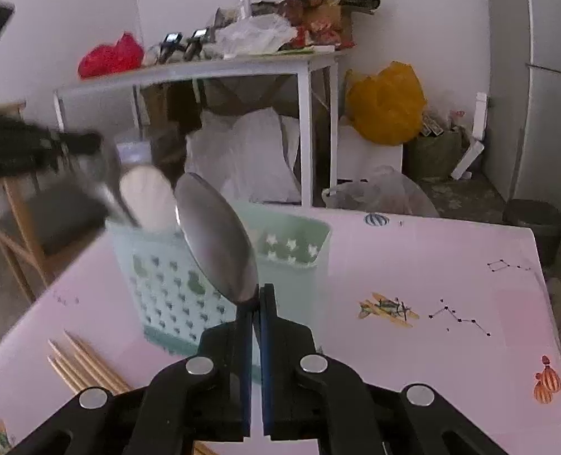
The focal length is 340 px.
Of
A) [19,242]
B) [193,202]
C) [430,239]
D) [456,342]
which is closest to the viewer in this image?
[193,202]

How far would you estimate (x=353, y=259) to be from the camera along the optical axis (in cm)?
45.1

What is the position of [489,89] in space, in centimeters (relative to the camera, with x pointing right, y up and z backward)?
(129.4, 81.3, -168.6)

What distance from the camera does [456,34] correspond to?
162.4 cm

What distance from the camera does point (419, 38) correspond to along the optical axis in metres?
1.704

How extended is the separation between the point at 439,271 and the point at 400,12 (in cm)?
189.2

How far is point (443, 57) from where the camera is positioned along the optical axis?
1714 mm

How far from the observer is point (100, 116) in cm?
179.2

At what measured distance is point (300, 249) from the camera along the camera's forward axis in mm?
266

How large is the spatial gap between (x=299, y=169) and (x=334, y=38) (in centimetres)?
70.6

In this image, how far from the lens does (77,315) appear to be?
357 millimetres

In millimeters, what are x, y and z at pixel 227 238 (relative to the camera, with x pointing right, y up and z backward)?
(-18, -4, -115)

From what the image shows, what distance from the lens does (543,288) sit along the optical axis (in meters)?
0.366

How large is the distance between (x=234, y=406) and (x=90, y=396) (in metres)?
0.035

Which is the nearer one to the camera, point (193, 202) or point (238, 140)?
point (193, 202)

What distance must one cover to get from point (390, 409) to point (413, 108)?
1.826m
